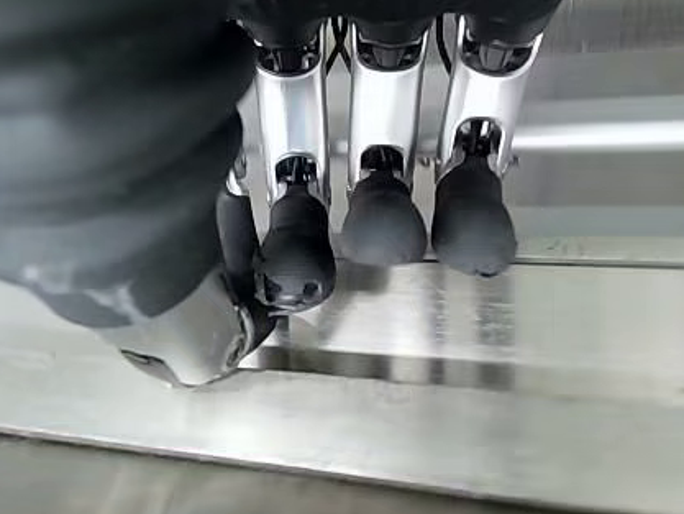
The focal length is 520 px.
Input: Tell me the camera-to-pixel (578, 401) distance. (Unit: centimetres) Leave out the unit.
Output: 11.3
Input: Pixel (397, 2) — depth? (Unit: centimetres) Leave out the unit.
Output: 8.0
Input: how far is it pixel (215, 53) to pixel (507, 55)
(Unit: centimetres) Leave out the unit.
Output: 8.4
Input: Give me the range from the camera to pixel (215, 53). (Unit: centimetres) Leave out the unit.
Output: 5.8
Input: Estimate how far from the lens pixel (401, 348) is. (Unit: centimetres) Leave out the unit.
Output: 13.0
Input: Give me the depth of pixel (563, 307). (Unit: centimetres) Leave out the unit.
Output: 12.9
